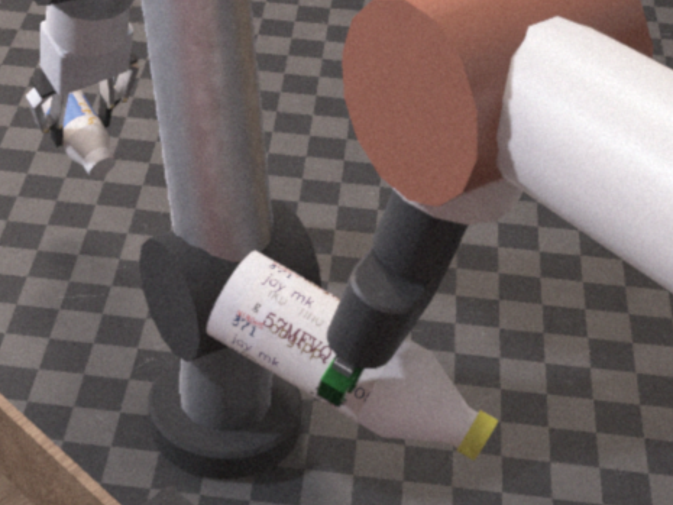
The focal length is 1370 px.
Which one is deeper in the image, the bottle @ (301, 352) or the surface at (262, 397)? surface at (262, 397)
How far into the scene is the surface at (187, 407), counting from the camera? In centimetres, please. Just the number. 121.3
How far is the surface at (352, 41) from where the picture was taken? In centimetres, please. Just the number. 71.8
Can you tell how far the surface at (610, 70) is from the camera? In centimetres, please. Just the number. 63.5
